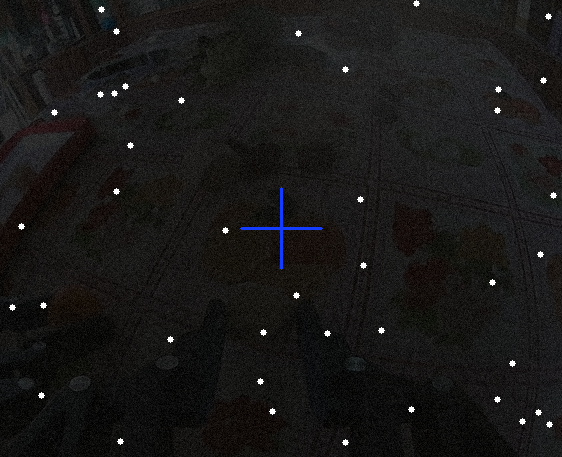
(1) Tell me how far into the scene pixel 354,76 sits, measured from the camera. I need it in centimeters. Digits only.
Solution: 30.7
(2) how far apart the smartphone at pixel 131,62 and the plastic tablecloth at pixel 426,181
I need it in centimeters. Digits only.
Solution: 50.4
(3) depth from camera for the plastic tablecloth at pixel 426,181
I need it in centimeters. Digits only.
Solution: 19.8
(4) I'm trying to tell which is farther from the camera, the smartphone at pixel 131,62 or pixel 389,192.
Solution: smartphone at pixel 131,62
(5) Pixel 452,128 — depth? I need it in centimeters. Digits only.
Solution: 23.6
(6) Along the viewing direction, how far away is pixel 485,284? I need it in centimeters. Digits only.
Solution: 14.6
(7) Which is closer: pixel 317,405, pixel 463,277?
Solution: pixel 317,405
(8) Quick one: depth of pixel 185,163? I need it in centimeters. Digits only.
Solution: 18.9
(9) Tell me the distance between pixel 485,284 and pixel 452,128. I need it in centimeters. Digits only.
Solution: 16.1
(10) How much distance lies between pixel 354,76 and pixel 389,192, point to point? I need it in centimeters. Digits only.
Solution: 19.2
